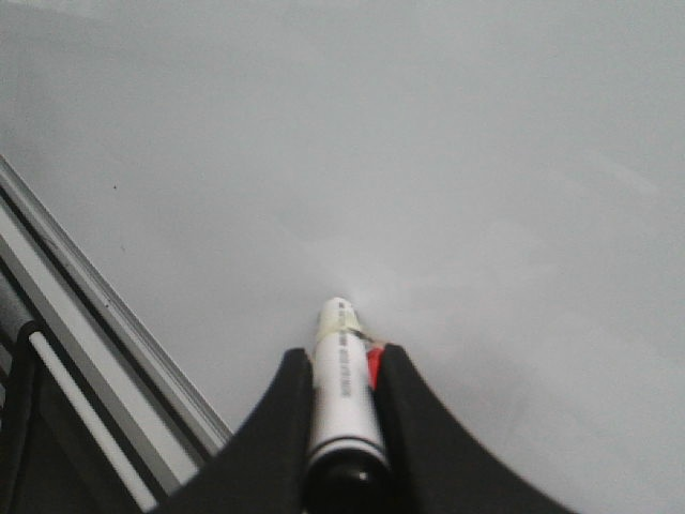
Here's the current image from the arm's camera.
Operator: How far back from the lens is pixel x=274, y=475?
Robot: 6.9 cm
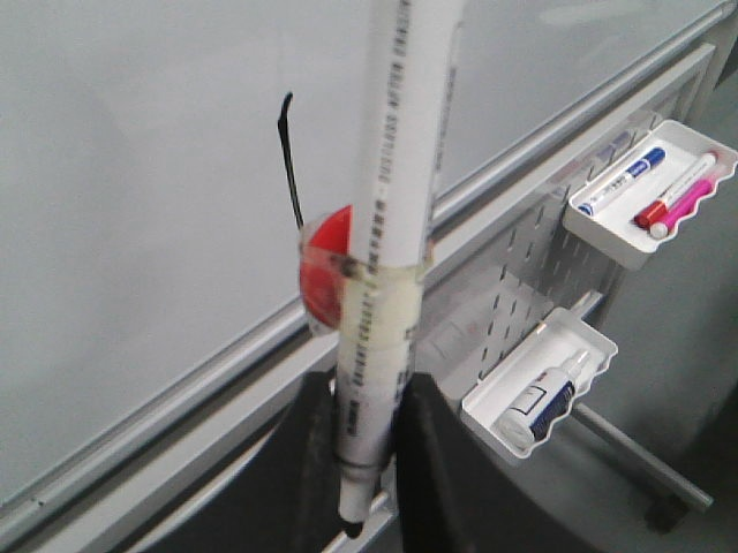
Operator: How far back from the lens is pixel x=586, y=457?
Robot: 109.5 cm
